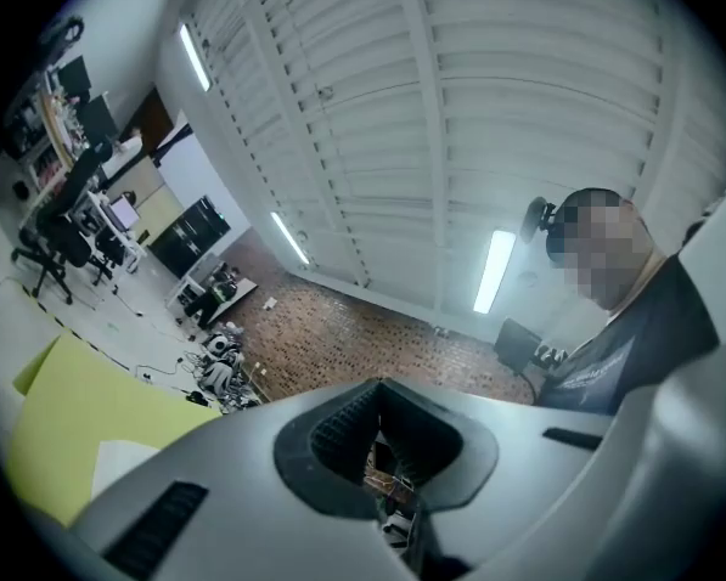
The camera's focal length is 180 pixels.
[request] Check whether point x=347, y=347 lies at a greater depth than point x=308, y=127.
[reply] yes
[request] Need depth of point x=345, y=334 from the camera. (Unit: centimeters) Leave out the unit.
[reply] 310
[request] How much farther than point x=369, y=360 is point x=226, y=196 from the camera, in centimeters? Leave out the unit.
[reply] 390
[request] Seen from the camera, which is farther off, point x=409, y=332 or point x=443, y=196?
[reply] point x=409, y=332
